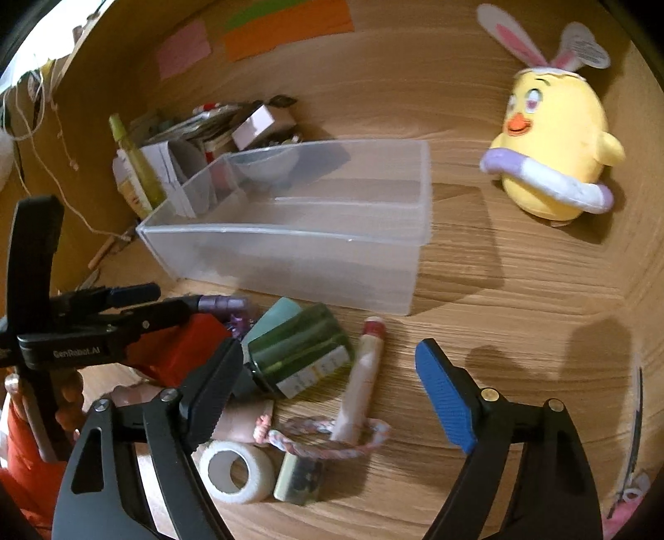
measured depth of point column 406, row 70 = 24.6 cm
range to point column 375, row 203 = 27.9 cm
depth offset point column 186, row 212 relative to point column 134, row 362 = 12.2 cm
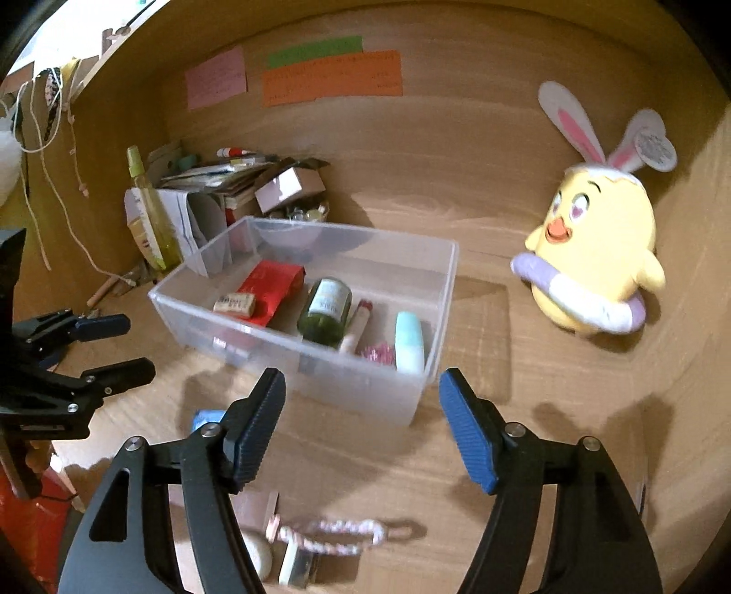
measured depth of point column 286, row 125 = 34.5 cm
range to point column 395, row 365 = 23.2 cm
depth offset point column 377, row 193 relative to point column 327, row 342 = 13.8 cm
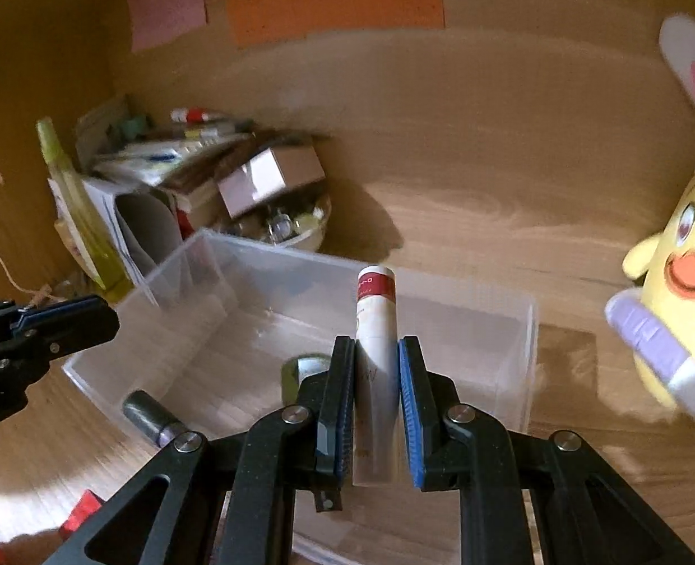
measured depth of point column 515, row 54 = 18.6 cm
range to point column 134, row 397 = 20.4 cm
depth offset point column 290, row 188 relative to point column 405, row 384 = 18.4 cm
